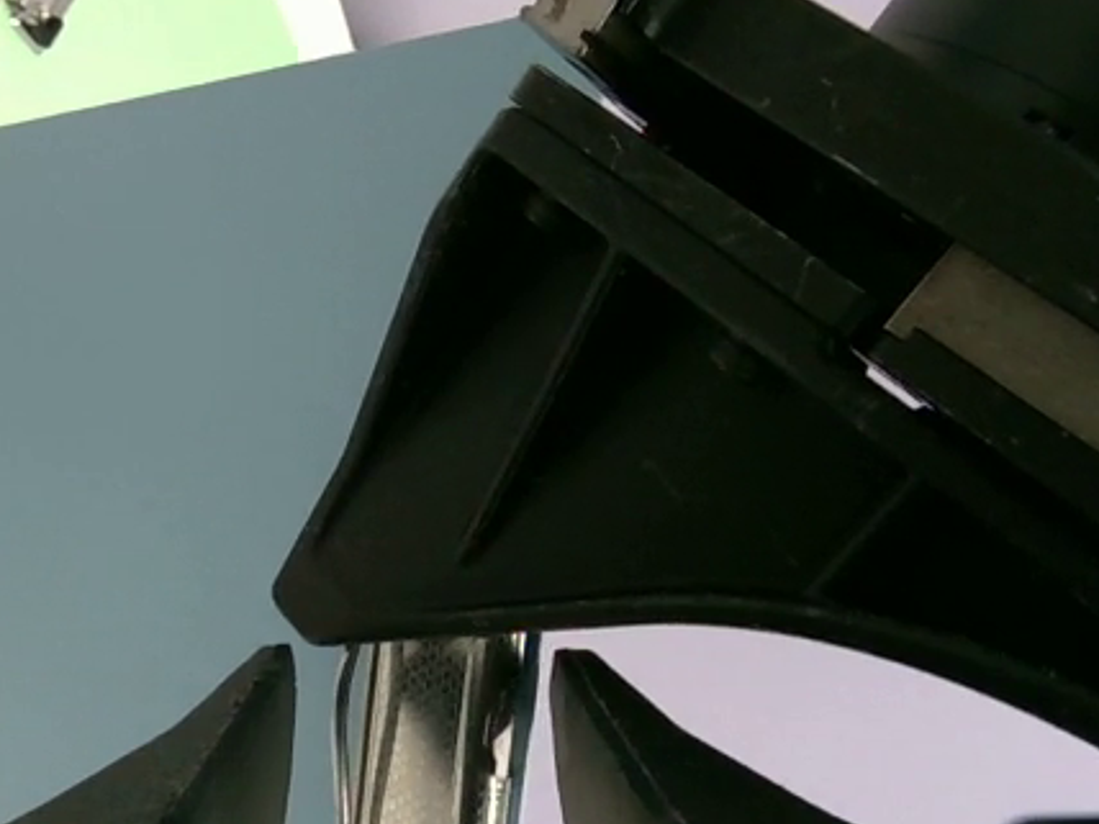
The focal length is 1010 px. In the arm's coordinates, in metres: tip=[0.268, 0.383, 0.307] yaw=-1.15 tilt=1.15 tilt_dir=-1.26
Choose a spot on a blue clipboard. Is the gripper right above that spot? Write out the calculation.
Blue clipboard: pixel (11, 473)
Spot straight below the gripper: (419, 663)
Gap right in the picture ≈ 0.020 m, after correcting for the viewing angle (in raw pixels, the point is left of the landing spot)
Gap up in the picture ≈ -0.030 m, after correcting for the viewing angle (in raw pixels, the point is above the landing spot)
Picture right, in the arm's axes = (cos(yaw), sin(yaw)) = (cos(-1.15), sin(-1.15)) = (0.408, -0.913)
Picture up, in the arm's axes = (-sin(yaw), cos(yaw)) = (0.913, 0.408)
Move = gap right × picture right + gap up × picture up = 0.020 × (0.408, -0.913) + (-0.030) × (0.913, 0.408) = (-0.019, -0.030) m
New position = tip + move = (0.268, 0.383) + (-0.019, -0.030) = (0.249, 0.353) m
Length of the move = √((-0.019)² + (-0.030)²) = 0.036 m
Lined up (within 0.02 m)? 0.036 ≥ 0.02, so no
